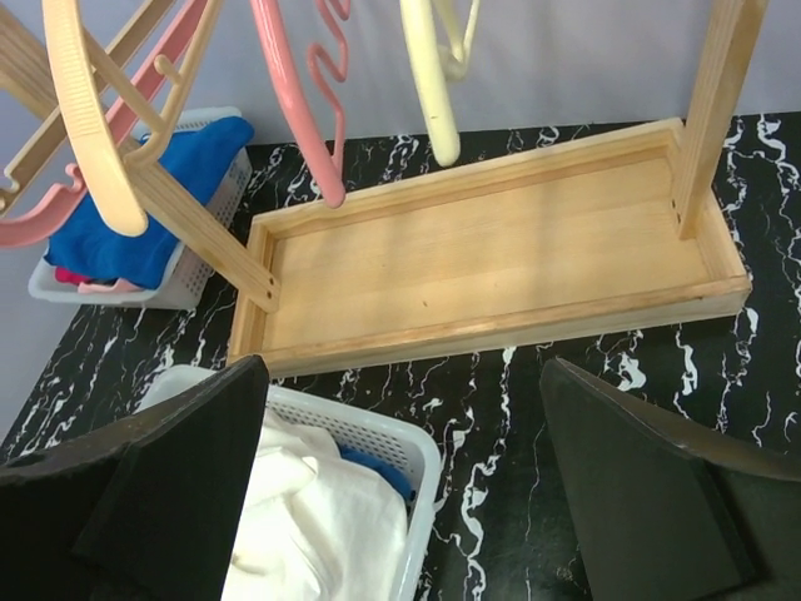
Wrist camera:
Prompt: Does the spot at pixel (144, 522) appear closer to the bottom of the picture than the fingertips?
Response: Yes.

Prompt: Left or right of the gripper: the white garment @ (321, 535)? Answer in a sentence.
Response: Horizontally, the white garment is offset from the gripper to the left.

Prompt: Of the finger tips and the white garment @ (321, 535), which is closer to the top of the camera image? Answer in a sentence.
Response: The finger tips are closer to the top edge than the white garment @ (321, 535).

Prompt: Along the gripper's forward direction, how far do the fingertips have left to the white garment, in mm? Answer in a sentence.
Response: Measured along the approach axis, the fingertips are short of the white garment by 23 millimetres.

